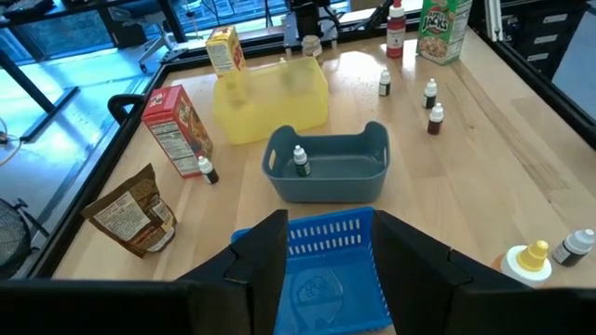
Operator: The small bottle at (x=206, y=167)'s position minus the fingertip position, in camera axes x right, y down, z forward, units of metres: what is it?
Robot: (-0.146, -0.024, 0.324)
Operator: Determine where the brown packet lies with respect to the gripper's fingertips, reporting x, y, z in metres with camera axes x right, y down, z forward.
Robot: (-0.203, 0.031, 0.231)
